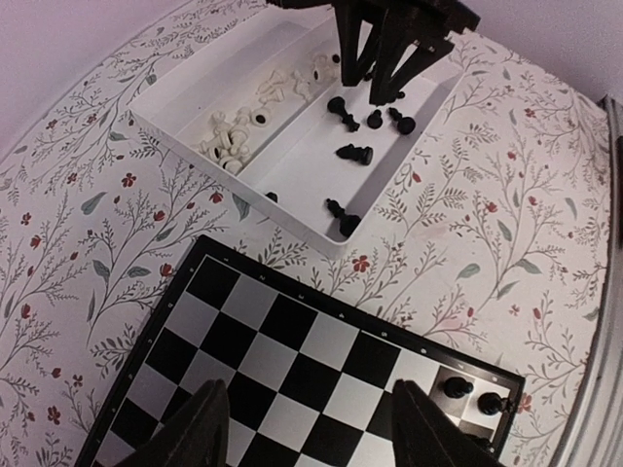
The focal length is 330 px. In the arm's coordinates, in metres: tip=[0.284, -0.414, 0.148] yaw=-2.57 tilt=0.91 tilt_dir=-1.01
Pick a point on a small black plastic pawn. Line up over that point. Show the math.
Small black plastic pawn: pixel (336, 106)
Where the gripper would land: (306, 389)
Offset right in the picture ~ 0.028 m
Offset up in the picture ~ 0.258 m
Picture right, in the arm's axes = (cos(yaw), sin(yaw)) = (cos(-2.57), sin(-2.57)) = (-0.841, -0.541)
Picture up, in the arm's axes = (-sin(yaw), cos(yaw)) = (0.541, -0.841)
Move = offset right * picture right + offset up * picture up = 0.028 * (-0.841, -0.541) + 0.258 * (0.541, -0.841) = (0.116, -0.232) m
Goal = tip + move = (0.284, -0.414) + (0.116, -0.232) = (0.400, -0.646) m
Length of the move = sqrt(0.116**2 + (-0.232)**2) = 0.259 m
Lined up before the move (within 0.02 m)? 0.259 >= 0.02, so no
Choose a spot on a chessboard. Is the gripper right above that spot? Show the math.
Chessboard: pixel (308, 365)
Where the gripper would land: (306, 389)
Offset right in the picture ~ 0.001 m
Offset up in the picture ~ 0.017 m
Picture right, in the arm's axes = (cos(yaw), sin(yaw)) = (cos(-2.57), sin(-2.57)) = (-0.841, -0.541)
Picture up, in the arm's axes = (-sin(yaw), cos(yaw)) = (0.541, -0.841)
Move = offset right * picture right + offset up * picture up = 0.001 * (-0.841, -0.541) + 0.017 * (0.541, -0.841) = (0.008, -0.015) m
Goal = tip + move = (0.284, -0.414) + (0.008, -0.015) = (0.292, -0.429) m
Length of the move = sqrt(0.008**2 + (-0.015)**2) = 0.017 m
Lined up (within 0.02 m)? 0.017 < 0.02, so yes
